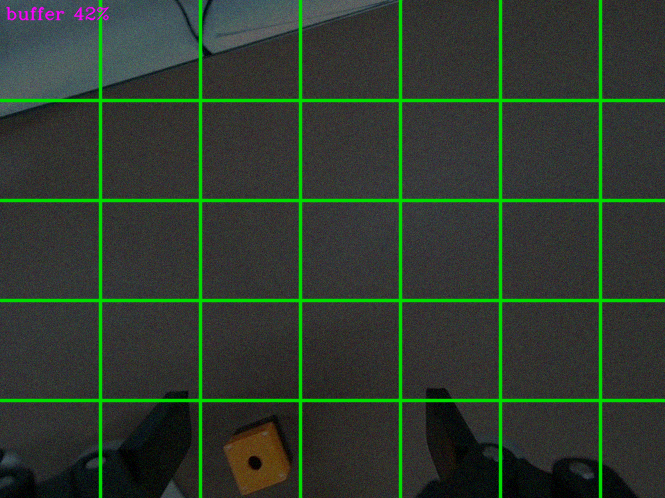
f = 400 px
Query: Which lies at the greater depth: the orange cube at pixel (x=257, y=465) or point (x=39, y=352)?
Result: point (x=39, y=352)
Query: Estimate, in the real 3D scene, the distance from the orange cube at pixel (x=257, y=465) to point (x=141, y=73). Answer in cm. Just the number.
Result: 66.3
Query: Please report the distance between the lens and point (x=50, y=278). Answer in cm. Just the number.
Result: 68.9
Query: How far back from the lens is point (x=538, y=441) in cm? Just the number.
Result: 61.5
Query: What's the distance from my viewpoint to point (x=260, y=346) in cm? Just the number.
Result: 65.7
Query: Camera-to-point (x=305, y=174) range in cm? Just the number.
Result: 65.1
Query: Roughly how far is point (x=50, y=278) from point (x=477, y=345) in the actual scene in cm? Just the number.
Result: 72.4
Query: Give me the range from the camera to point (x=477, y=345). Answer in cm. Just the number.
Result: 62.5
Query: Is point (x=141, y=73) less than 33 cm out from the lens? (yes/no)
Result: no
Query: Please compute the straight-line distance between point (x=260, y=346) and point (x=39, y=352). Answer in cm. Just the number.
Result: 39.2
